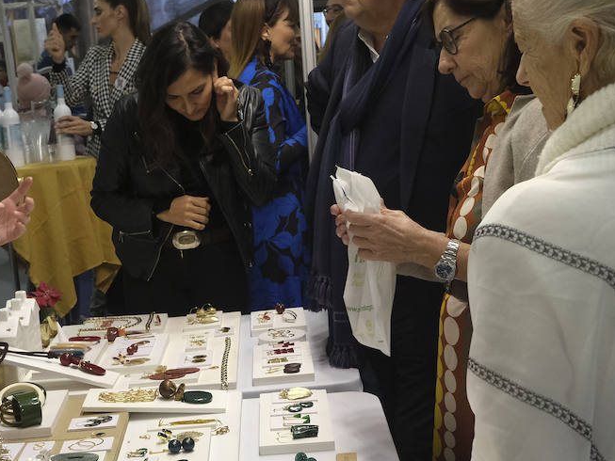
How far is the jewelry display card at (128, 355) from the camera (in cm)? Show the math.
Opposite edges: (98, 356), (163, 352)
True span ≈ 17.3 cm
Apparent span = √((163 - 98)² + (356 - 352)²) = 65 px
Focal length ≈ 960 px
Distance = focal length · true span / apparent span = 960 · 17.3 / 65 = 255.5 cm
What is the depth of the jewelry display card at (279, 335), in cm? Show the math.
Opposite edges: (258, 336), (306, 335)
True span ≈ 13.3 cm
Apparent span = √((306 - 258)² + (336 - 335)²) = 48 px
Distance = focal length · true span / apparent span = 960 · 13.3 / 48 = 266.0 cm
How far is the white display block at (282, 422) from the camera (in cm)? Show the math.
Opposite edges: (258, 422), (332, 422)
True span ≈ 15.1 cm
Apparent span = 332 - 258 = 74 px
Distance = focal length · true span / apparent span = 960 · 15.1 / 74 = 195.9 cm
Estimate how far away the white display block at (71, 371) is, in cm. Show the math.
Opposite edges: (4, 357), (117, 379)
True span ≈ 28.0 cm
Apparent span = √((117 - 4)² + (379 - 357)²) = 115 px
Distance = focal length · true span / apparent span = 960 · 28.0 / 115 = 233.7 cm
